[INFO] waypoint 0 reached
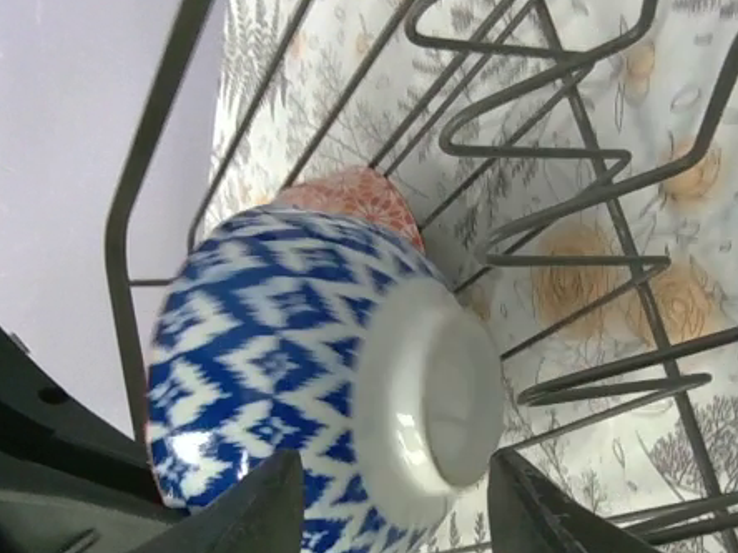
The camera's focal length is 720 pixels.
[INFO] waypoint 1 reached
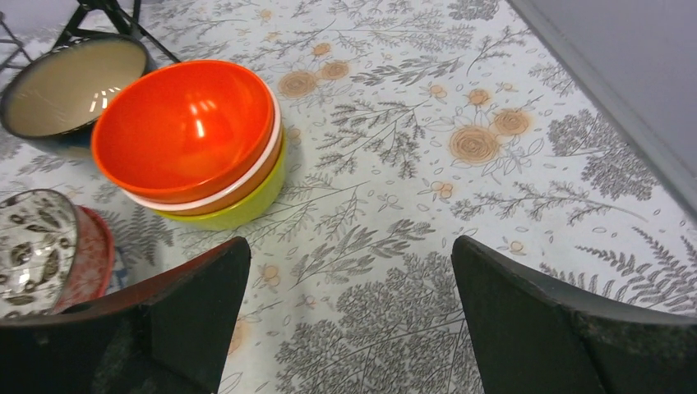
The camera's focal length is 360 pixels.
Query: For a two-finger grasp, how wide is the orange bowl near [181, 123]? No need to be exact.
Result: about 111 mm
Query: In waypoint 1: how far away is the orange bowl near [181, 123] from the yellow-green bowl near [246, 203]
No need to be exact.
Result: about 81 mm
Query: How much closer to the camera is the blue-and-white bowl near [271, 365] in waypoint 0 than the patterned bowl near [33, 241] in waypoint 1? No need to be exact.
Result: 92 mm
